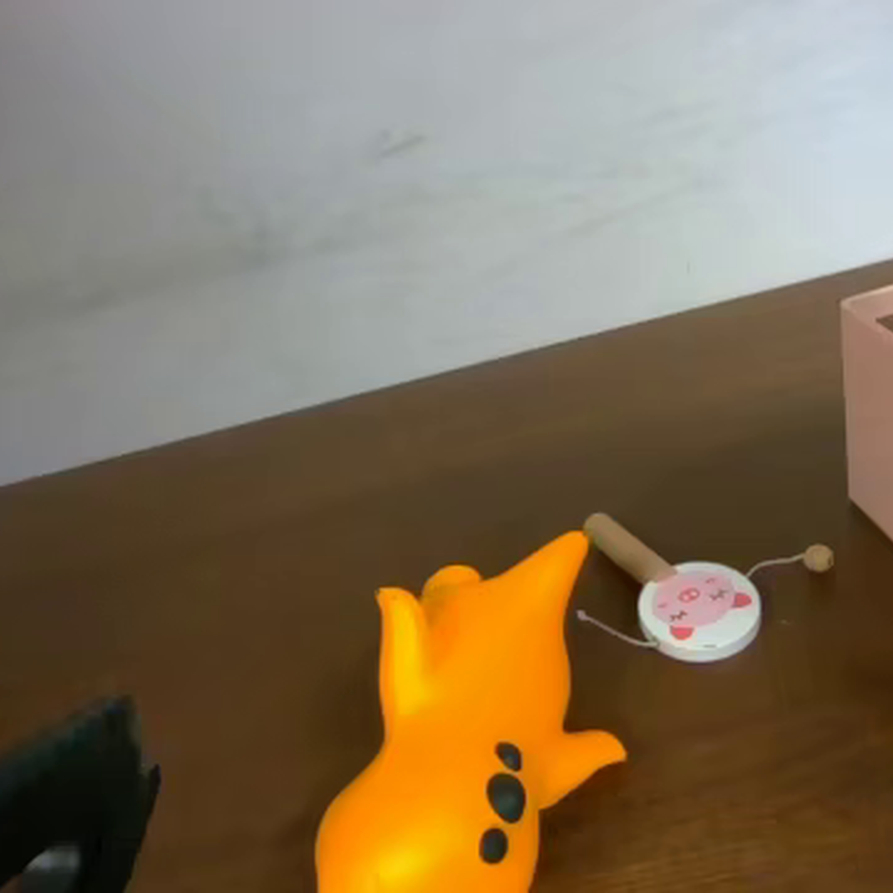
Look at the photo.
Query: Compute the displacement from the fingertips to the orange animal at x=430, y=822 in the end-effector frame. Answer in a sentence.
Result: The end effector reaches the orange animal at x=430, y=822 with its fingertips after moving 0.029 m to the left, 0.109 m down and 0.076 m forward.
